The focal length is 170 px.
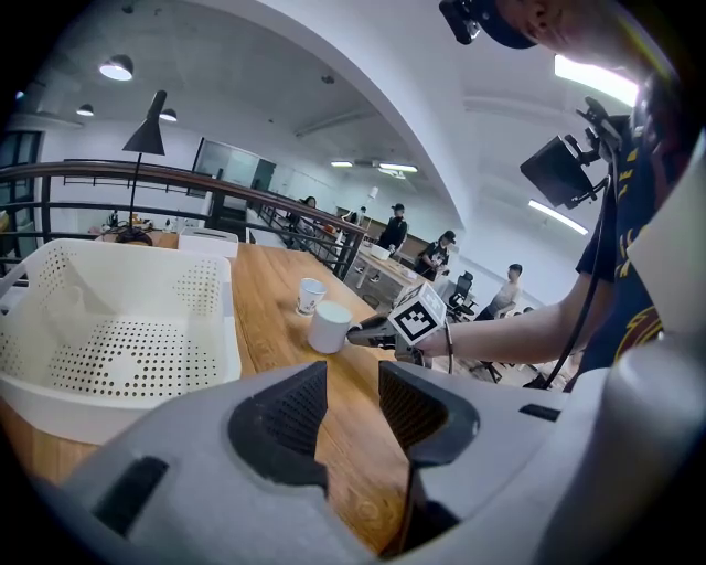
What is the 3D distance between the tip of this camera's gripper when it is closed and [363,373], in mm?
281

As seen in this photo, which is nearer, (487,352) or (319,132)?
(487,352)

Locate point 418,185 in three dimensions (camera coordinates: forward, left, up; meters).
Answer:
(4.453, -2.007, 2.895)

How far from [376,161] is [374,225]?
6.671 feet

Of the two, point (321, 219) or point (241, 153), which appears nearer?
point (321, 219)

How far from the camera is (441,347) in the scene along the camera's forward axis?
26.7 centimetres

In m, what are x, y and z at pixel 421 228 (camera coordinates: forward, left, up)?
(4.545, -2.033, 1.529)

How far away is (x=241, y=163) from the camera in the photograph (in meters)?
4.151

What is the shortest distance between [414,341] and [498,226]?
15.787 feet

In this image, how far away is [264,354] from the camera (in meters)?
0.280

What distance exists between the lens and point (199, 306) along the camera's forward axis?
9.75 inches

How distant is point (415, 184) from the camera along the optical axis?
14.667 ft

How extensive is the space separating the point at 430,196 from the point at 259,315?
532.7 cm

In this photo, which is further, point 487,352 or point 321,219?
point 321,219

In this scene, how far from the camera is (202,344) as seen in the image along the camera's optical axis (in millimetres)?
220

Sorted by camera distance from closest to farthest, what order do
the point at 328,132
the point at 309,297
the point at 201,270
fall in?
the point at 201,270 < the point at 309,297 < the point at 328,132

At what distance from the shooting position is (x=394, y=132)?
2.851 metres

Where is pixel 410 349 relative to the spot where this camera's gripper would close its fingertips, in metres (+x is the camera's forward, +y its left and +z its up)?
(0.163, -0.095, -0.068)

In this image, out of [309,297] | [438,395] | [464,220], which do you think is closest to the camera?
[438,395]

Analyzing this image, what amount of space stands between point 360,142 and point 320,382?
5.522 m

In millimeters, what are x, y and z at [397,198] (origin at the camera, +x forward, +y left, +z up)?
(4996, -1473, 2713)

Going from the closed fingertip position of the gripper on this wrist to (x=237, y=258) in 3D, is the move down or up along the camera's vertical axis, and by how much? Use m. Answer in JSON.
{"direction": "up", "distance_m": 0.138}

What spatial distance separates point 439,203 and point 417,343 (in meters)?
5.115

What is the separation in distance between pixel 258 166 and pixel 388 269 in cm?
584.8

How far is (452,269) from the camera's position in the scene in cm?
401.1

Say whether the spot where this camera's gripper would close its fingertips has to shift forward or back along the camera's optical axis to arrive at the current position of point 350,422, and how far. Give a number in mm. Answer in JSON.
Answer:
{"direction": "forward", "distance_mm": 121}

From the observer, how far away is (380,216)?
17.559 feet
